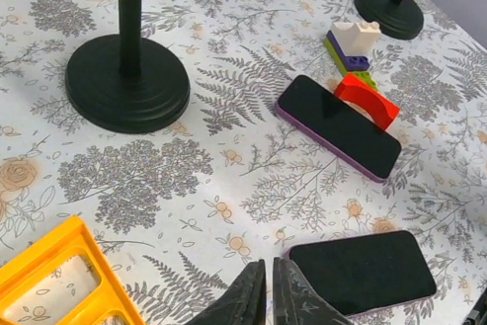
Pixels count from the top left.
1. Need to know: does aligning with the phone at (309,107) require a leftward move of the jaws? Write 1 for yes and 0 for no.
0
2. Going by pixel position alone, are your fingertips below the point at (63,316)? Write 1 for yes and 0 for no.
0
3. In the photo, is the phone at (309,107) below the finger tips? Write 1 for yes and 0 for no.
0
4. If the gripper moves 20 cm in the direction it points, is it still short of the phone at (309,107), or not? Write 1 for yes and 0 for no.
1
